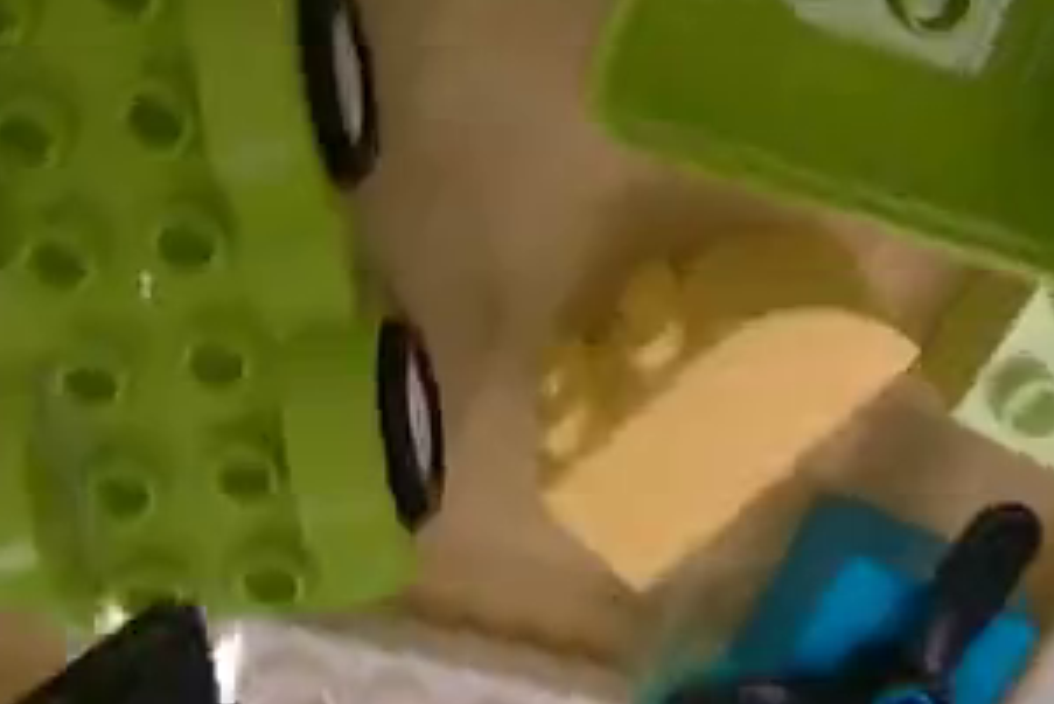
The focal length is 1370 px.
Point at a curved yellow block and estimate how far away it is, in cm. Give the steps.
Location: (733, 359)
Edge pixels: (554, 510), (844, 257)
Span in the image = √((844 − 554)² + (510 − 257)²) = 385 px
Actual span ≈ 5.1 cm
Distance from the camera = focal length × actual span ÷ span in the image = 1370 × 5.1 ÷ 385 = 18.1 cm
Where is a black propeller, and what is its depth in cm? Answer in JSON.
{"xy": [887, 702], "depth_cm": 18.9}
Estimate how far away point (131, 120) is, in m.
0.162
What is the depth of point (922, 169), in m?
0.157
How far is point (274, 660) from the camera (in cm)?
19.5
